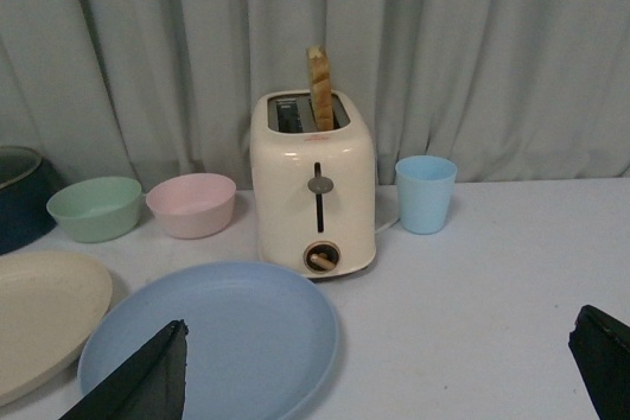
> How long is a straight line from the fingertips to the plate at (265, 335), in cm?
37.6
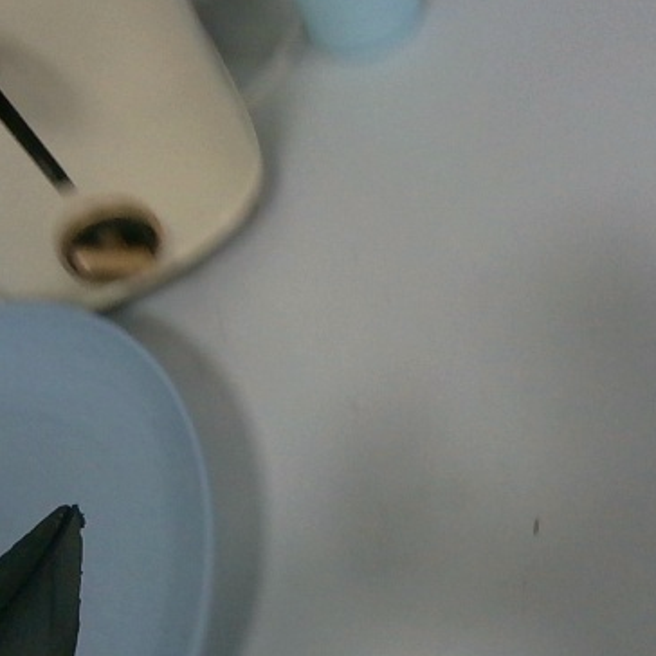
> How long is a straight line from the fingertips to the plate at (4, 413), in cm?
24.0
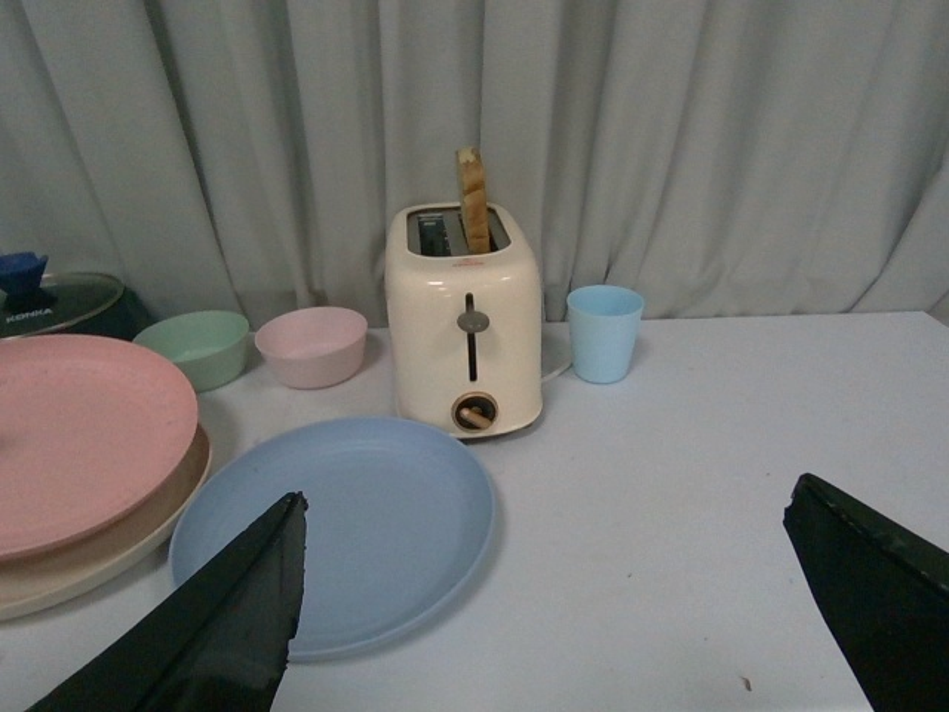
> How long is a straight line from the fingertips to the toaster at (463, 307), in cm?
36.7
